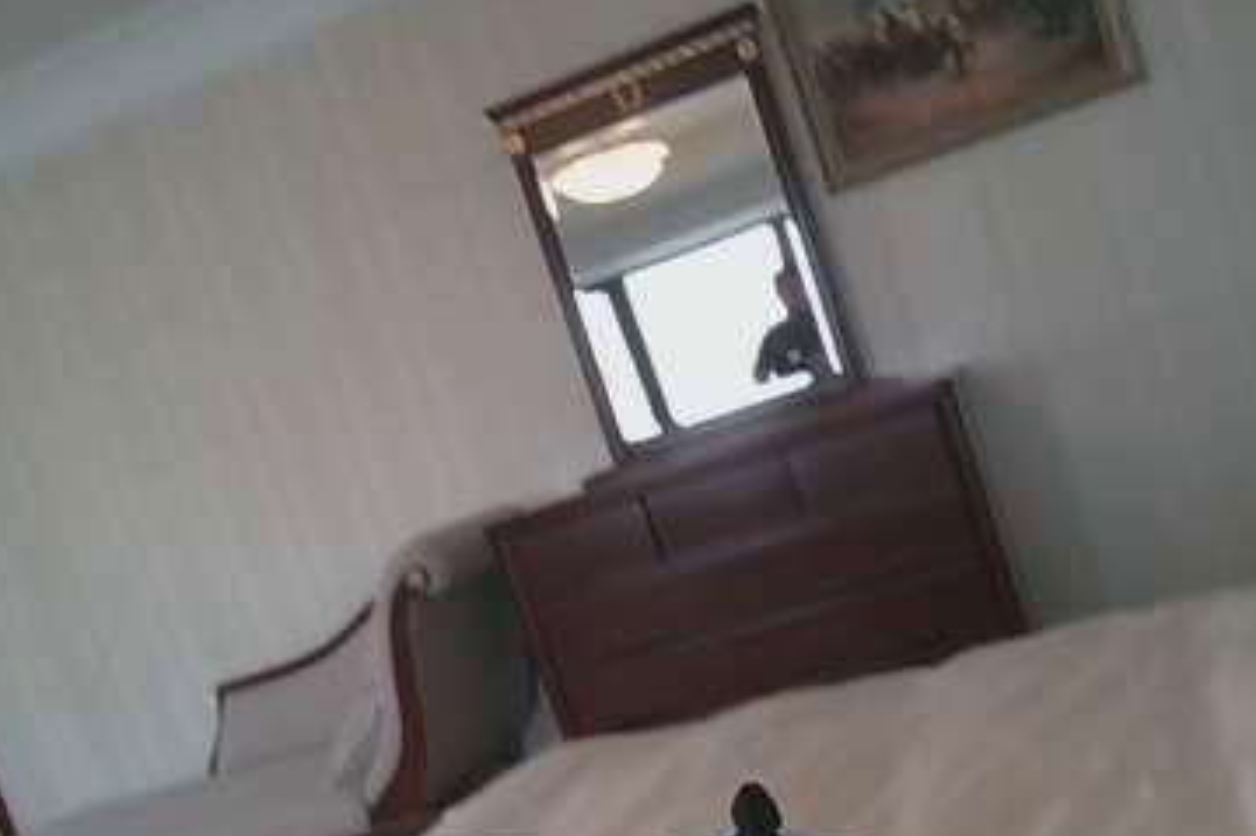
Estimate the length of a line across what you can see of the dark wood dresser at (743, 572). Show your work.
True size: about 114.7 cm
Opposite edges: (530, 640), (983, 496)
Size in the image = sqrt((983 - 530)^2 + (640 - 496)^2) = 475 px
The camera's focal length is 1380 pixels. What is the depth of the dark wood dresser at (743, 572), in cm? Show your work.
Distance from the camera = focal length * true size / size in the image = 1380 * 114.7 / 475 = 333.2 cm
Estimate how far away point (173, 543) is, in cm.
410.5
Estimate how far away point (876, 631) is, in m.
3.179
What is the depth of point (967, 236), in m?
3.429
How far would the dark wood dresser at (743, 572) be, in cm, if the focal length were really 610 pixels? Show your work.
Distance from the camera = focal length * true size / size in the image = 610 * 114.7 / 475 = 147.3 cm
